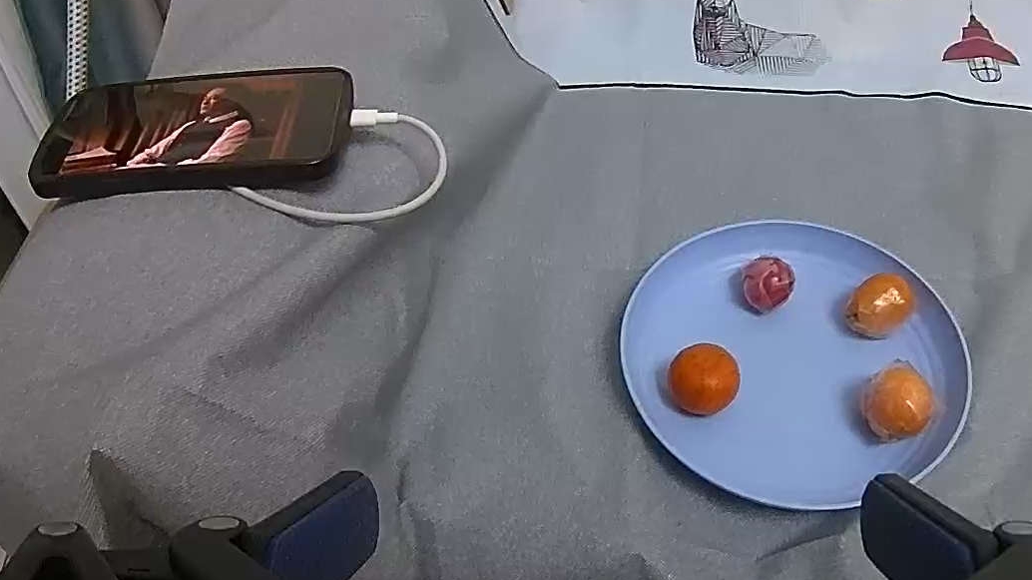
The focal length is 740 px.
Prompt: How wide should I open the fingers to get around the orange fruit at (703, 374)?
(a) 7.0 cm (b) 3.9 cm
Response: (b)

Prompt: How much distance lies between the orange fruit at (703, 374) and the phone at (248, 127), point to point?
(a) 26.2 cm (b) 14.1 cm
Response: (a)

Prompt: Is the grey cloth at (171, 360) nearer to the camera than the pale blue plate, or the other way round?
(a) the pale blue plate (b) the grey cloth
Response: (b)

